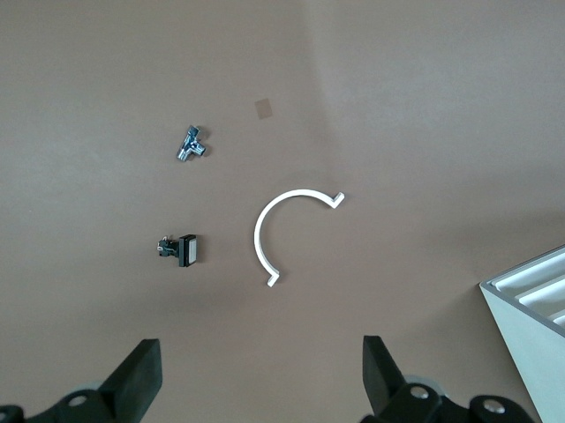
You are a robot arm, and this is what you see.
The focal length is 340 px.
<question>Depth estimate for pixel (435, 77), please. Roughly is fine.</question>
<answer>About 0.55 metres from the camera.</answer>
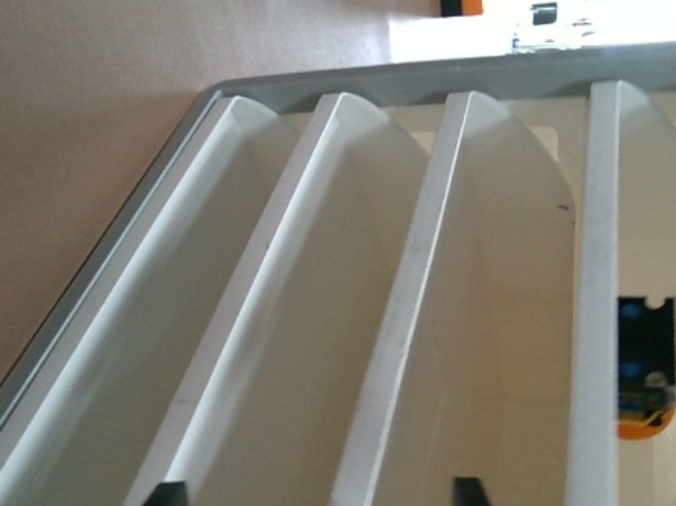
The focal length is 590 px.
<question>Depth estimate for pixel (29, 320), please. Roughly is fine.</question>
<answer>About 0.25 metres from the camera.</answer>
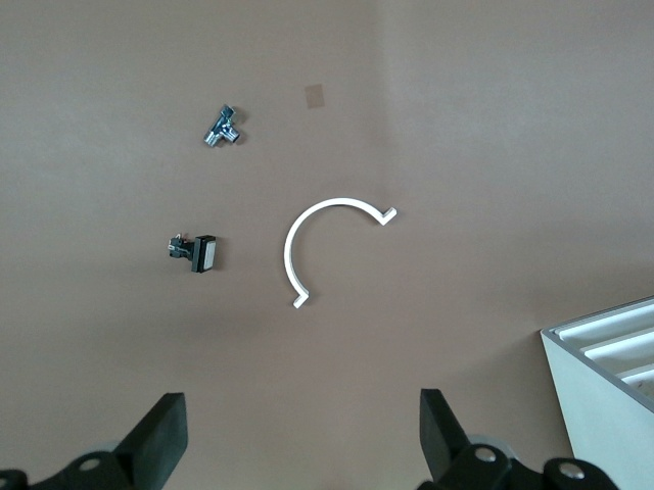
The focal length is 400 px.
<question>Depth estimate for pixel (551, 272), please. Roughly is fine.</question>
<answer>About 0.59 metres from the camera.</answer>
